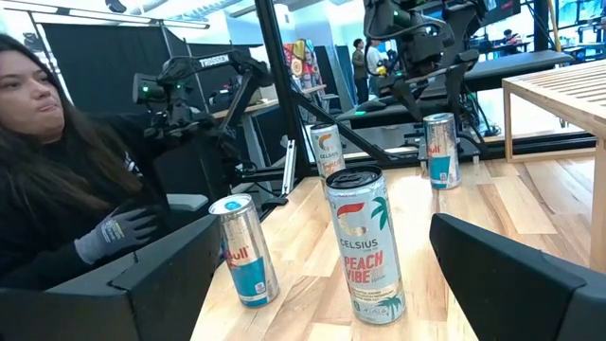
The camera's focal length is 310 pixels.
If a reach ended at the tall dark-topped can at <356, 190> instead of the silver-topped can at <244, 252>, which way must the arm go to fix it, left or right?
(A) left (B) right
A
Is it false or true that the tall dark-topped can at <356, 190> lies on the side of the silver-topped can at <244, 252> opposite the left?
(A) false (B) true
B
